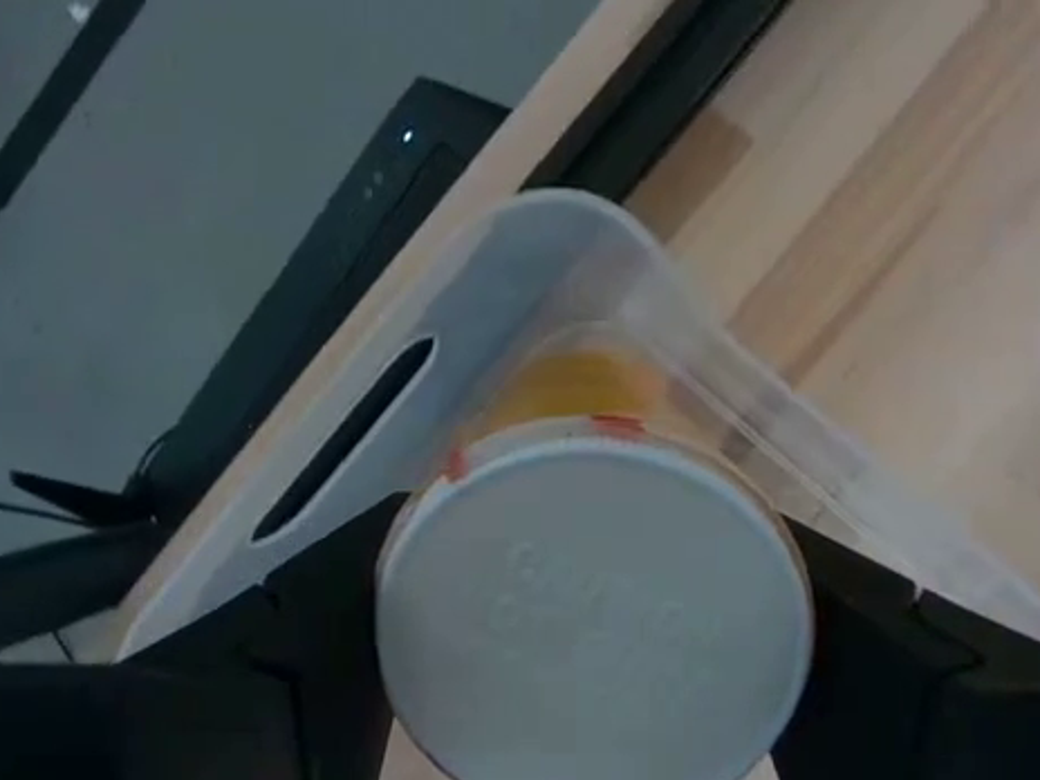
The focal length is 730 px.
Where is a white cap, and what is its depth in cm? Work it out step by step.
Location: (597, 617)
Opposite edges: (377, 614), (810, 614)
Span in the image = 810 - 377 = 433 px
Actual span: about 4.3 cm
Distance = focal length * actual span / span in the image = 730 * 4.3 / 433 = 7.2 cm
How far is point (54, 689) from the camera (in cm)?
3.6
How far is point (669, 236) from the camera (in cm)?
19.0
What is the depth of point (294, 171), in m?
1.085
